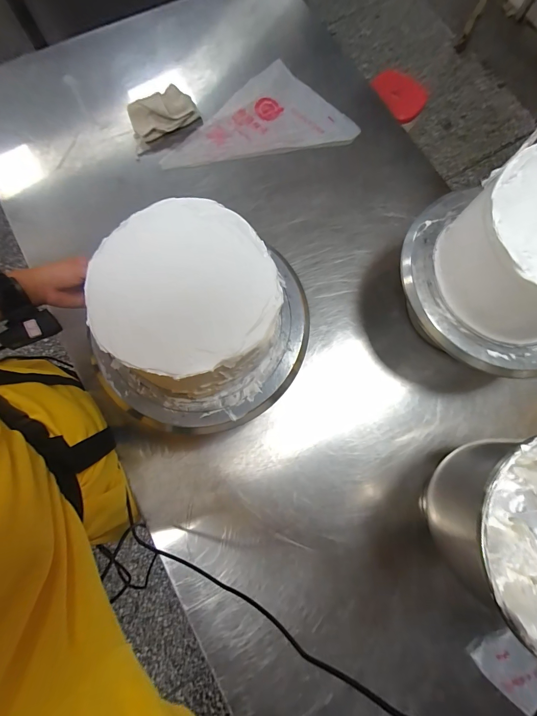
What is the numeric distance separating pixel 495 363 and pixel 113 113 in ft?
2.795

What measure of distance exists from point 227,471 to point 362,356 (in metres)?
0.307

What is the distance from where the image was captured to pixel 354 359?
58.5cm

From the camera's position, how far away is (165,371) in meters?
0.319

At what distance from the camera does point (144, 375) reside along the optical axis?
16.62 inches

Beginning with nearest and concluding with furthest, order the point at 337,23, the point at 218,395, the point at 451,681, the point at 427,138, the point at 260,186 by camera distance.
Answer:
the point at 218,395
the point at 451,681
the point at 260,186
the point at 427,138
the point at 337,23

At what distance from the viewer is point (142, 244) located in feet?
1.159

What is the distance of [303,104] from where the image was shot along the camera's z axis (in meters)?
0.688

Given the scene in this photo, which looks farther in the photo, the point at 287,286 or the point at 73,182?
the point at 73,182

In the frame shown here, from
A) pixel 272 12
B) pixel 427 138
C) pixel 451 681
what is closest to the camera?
pixel 451 681

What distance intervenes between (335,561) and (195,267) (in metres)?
0.486

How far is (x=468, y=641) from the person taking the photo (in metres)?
0.487

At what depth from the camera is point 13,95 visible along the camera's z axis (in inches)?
25.91

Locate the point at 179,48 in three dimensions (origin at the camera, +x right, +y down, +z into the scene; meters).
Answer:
(-0.207, -0.719, 0.755)

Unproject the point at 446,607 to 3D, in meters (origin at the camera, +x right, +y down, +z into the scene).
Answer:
(0.276, 0.387, 0.504)

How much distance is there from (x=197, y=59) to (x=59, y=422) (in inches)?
33.25

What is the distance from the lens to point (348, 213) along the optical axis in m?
0.643

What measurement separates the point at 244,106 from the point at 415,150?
36.4 cm

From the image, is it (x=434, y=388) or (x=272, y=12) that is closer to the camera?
(x=434, y=388)

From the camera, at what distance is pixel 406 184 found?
0.653 m

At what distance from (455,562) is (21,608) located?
484 mm

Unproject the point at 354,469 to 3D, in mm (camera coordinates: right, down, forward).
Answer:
(142, 183, 537)

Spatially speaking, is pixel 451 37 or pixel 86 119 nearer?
pixel 86 119
